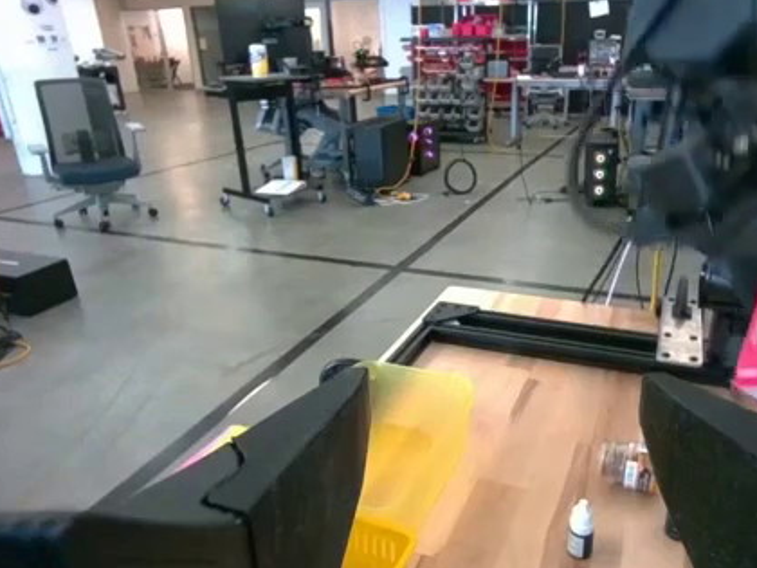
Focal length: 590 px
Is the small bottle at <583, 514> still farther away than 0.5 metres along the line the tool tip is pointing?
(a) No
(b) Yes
a
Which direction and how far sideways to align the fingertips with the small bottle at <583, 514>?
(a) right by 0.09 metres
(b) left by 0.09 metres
a
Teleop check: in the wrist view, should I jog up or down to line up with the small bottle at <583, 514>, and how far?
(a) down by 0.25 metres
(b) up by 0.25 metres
a
